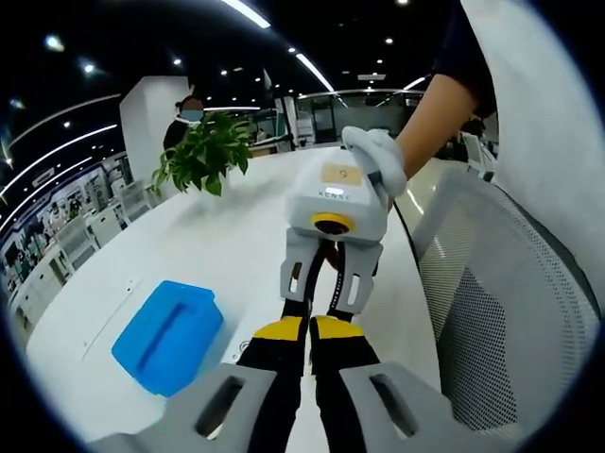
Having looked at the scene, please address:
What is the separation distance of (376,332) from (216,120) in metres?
0.734

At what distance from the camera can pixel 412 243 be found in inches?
13.91

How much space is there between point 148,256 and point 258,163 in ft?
3.746

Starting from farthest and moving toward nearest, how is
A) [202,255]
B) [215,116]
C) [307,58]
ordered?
[307,58] → [215,116] → [202,255]

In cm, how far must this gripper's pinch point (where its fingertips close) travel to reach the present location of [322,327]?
2.0

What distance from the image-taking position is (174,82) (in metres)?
2.207

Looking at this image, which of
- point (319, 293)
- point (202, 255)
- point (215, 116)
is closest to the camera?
point (319, 293)

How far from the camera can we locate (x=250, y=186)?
0.868 metres

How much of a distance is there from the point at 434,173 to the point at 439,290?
417.7cm

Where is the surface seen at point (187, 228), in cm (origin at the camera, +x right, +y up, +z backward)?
(-38.1, -0.6, -55.7)

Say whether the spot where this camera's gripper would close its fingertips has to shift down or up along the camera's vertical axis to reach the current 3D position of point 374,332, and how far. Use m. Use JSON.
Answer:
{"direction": "down", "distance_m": 0.070}

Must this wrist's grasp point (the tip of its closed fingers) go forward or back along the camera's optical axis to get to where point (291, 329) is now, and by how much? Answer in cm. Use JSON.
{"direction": "back", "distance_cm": 1.9}

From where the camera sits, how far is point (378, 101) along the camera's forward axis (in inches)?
177.86

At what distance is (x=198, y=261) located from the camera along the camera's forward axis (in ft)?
1.284

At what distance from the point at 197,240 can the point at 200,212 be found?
0.226 m

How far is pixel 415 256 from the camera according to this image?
1.040ft

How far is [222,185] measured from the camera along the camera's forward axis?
62.1cm

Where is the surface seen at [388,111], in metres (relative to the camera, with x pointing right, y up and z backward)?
(2.276, 3.240, -4.595)

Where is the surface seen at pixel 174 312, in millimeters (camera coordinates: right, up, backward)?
(-223, -144, -259)

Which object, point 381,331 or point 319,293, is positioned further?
point 319,293

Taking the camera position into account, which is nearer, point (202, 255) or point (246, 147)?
point (202, 255)

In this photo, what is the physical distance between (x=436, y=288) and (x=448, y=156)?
544.0 cm

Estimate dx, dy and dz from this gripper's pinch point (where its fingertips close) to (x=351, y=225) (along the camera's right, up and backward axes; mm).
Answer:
(24, 60, -7)

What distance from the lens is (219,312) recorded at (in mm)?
246

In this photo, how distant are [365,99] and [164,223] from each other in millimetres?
5704

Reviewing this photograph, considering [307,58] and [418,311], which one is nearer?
[418,311]

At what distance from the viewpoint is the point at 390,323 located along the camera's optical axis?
0.707ft
